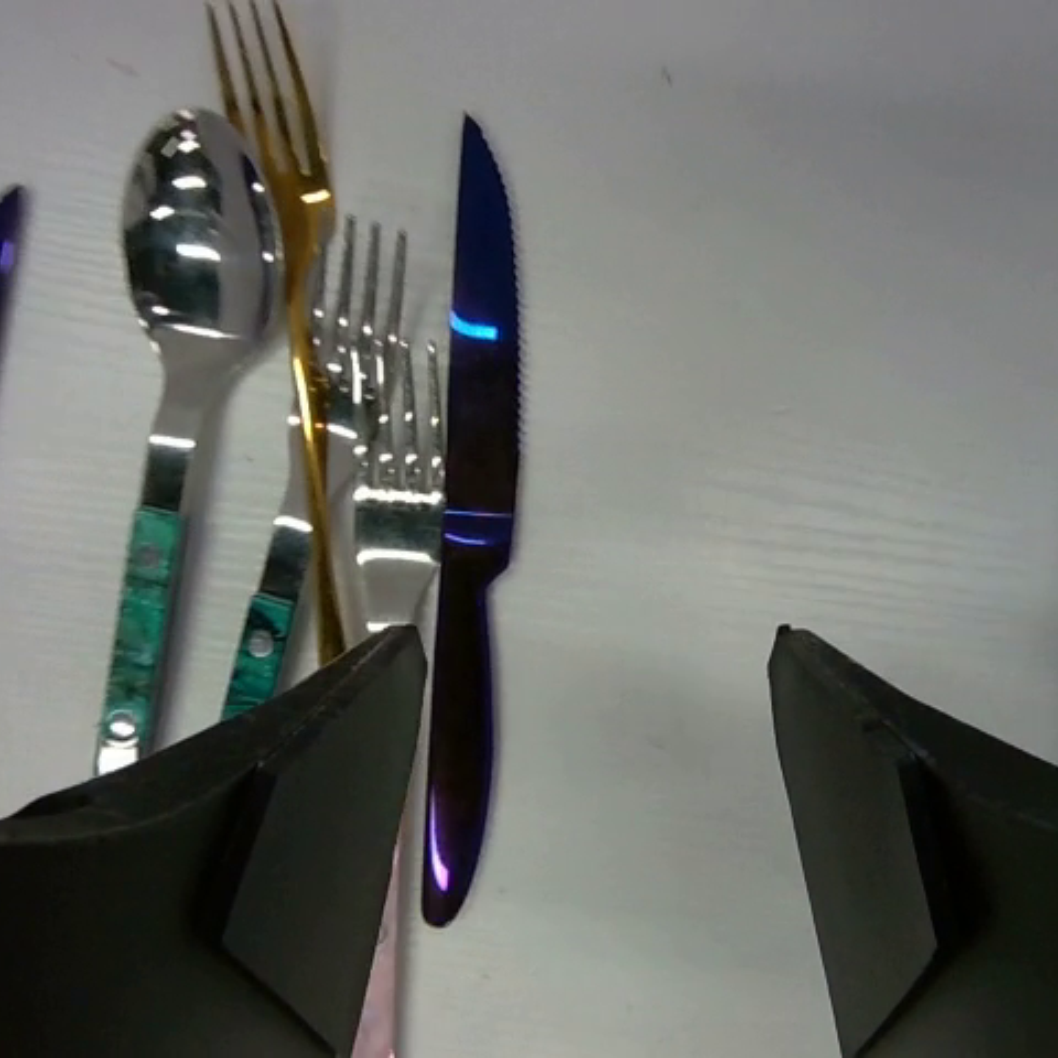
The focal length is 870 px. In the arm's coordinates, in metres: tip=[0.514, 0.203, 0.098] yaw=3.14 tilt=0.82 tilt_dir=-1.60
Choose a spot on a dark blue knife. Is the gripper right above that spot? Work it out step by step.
Dark blue knife: pixel (483, 351)
Going straight down, the gripper lands at: (590, 591)
Error right in the image ≈ -0.027 m
Error up in the image ≈ 0.064 m
Image right, in the arm's axes = (cos(yaw), sin(yaw)) = (cos(3.14), sin(3.14)) = (-1.000, 0.002)
Image up, in the arm's axes = (-sin(yaw), cos(yaw)) = (-0.002, -1.000)
Move = error right · image right + error up · image up = -0.027 · (-1.000, 0.002) + 0.064 · (-0.002, -1.000) = (0.027, -0.064) m
Target = tip + move = (0.514, 0.203) + (0.027, -0.064) = (0.541, 0.139) m
Distance to move = √(0.027² + (-0.064)²) = 0.069 m
Lined up (within 0.02 m)? 0.069 ≥ 0.02, so no
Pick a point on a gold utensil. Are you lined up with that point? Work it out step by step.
Gold utensil: pixel (298, 175)
Going straight down, the gripper lands at: (590, 591)
Error right in the image ≈ -0.073 m
Error up in the image ≈ 0.109 m
Image right, in the arm's axes = (cos(yaw), sin(yaw)) = (cos(3.14), sin(3.14)) = (-1.000, 0.002)
Image up, in the arm's axes = (-sin(yaw), cos(yaw)) = (-0.002, -1.000)
Move = error right · image right + error up · image up = -0.073 · (-1.000, 0.002) + 0.109 · (-0.002, -1.000) = (0.073, -0.109) m
Target = tip + move = (0.514, 0.203) + (0.073, -0.109) = (0.587, 0.094) m
Distance to move = √(0.073² + (-0.109)²) = 0.131 m
Lined up (within 0.02 m)? 0.131 ≥ 0.02, so no
